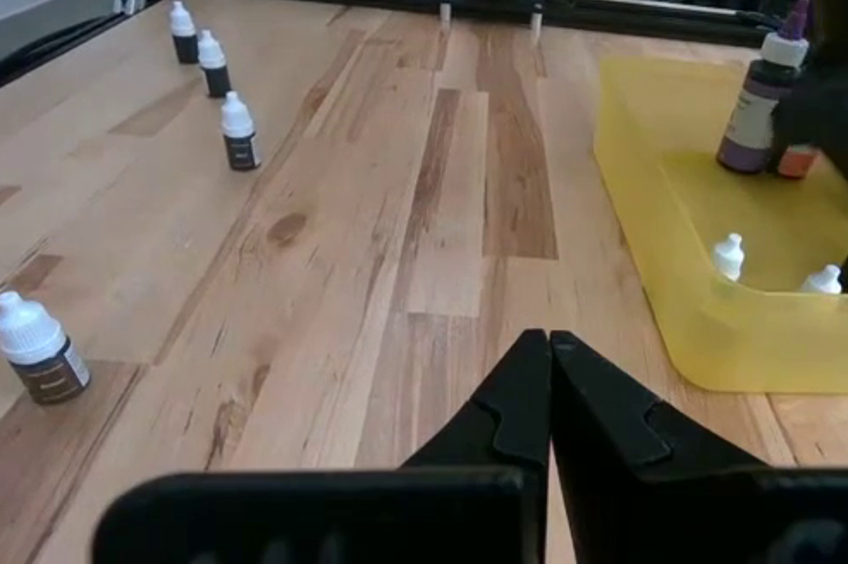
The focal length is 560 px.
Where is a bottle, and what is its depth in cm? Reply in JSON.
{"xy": [36, 348], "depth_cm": 20.5}
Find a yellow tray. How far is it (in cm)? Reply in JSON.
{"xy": [759, 339], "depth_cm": 22.8}
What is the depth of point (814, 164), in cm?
42.3
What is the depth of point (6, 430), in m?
0.21
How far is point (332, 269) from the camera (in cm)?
29.6
